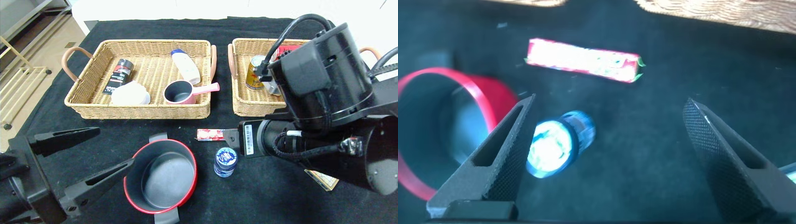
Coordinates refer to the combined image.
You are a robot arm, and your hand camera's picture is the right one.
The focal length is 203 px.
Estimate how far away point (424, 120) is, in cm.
26.3
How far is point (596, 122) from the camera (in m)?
0.242
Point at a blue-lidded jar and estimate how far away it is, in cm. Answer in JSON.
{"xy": [556, 146], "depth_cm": 16.8}
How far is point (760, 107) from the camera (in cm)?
20.2
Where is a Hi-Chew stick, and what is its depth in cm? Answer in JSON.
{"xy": [582, 61], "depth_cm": 22.1}
